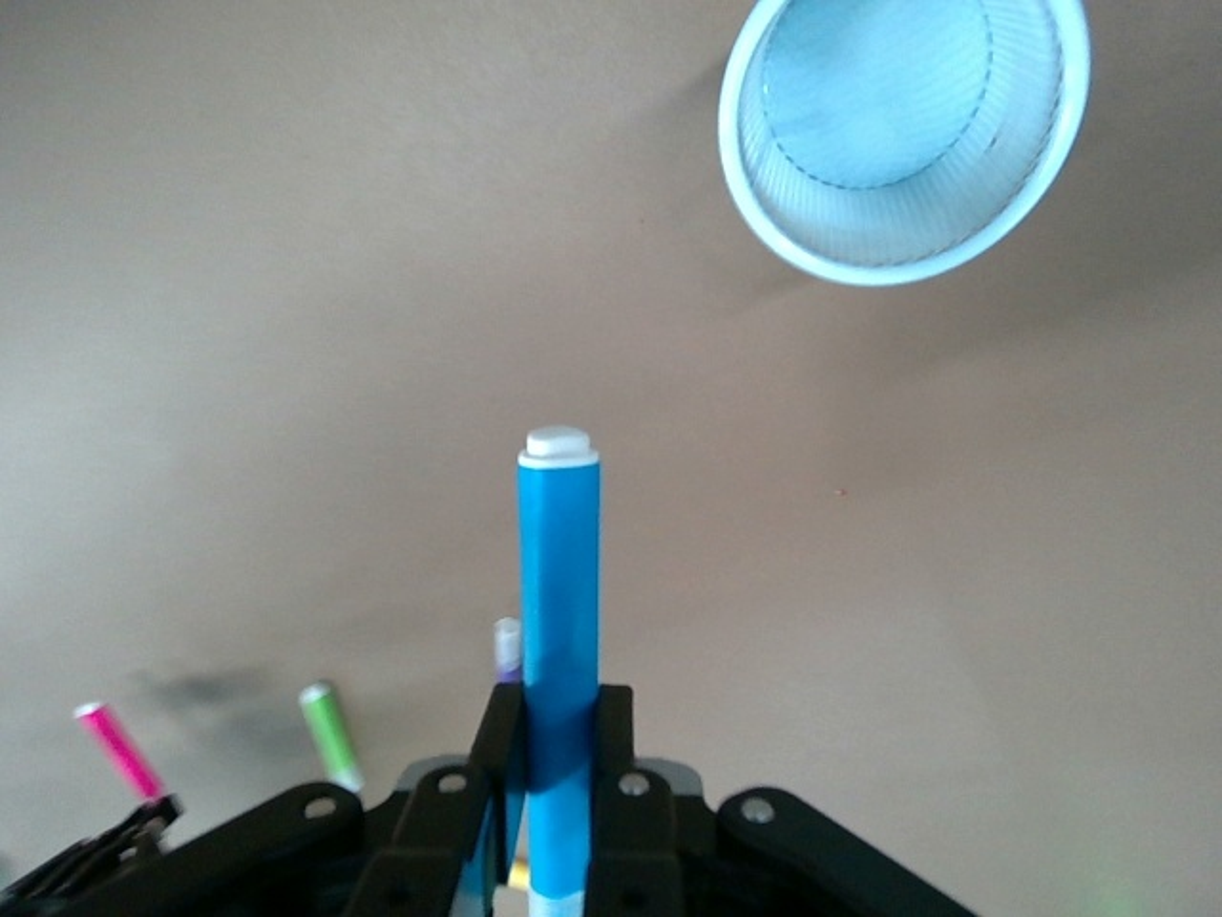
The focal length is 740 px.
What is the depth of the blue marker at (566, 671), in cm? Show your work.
Physical size: about 1.5 cm
Opposite edges: (524, 671), (600, 671)
Size in the image = 600 - 524 = 76 px
Distance = focal length * physical size / size in the image = 740 * 1.5 / 76 = 14.6 cm
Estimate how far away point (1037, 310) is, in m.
0.298
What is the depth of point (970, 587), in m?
0.377
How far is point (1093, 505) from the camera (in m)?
0.337
